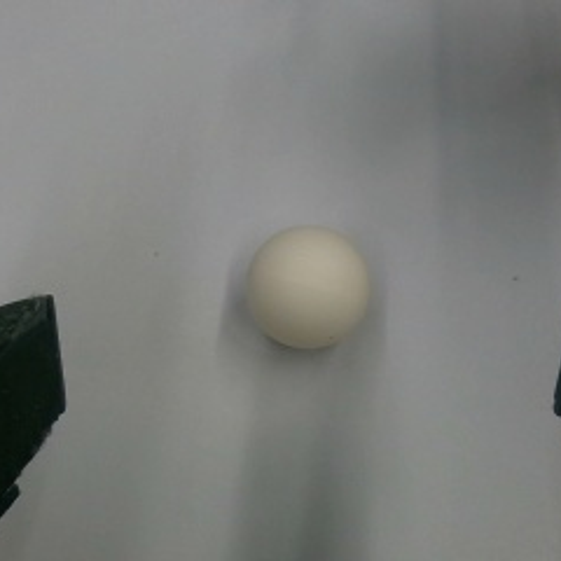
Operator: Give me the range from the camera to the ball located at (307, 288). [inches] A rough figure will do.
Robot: Approx. 6 in.
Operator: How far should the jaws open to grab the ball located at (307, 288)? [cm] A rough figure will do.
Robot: Approx. 4 cm.
